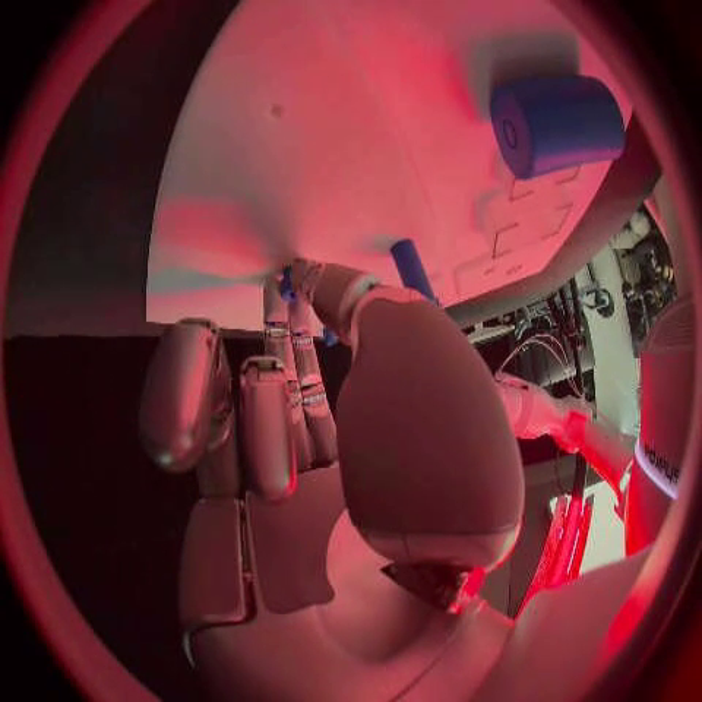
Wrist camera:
Question: How far does pixel (446, 281) lie from the point of view of this shot?
Answer: roughly 21.1 cm

Question: What depth would a depth sensor at the camera report for the slim blue pin at (413, 269)?
Answer: roughly 10.8 cm

Question: Which object, pixel (451, 218) or pixel (342, 206), has more distance to the camera?
Answer: pixel (451, 218)

Question: Which object has the greater depth, pixel (272, 252) or pixel (378, 133)?
Answer: pixel (272, 252)

Question: Distance from the slim blue pin at (413, 269) to pixel (446, 281)?
Answer: roughly 13.3 cm

Question: Can you estimate how far pixel (451, 218) is from pixel (340, 259)?
Answer: roughly 8.2 cm

Question: Length of the straight line joining pixel (378, 133) and pixel (512, 329)?
Answer: roughly 172.8 cm

Question: Camera distance of pixel (512, 329)?
Answer: roughly 121.7 cm

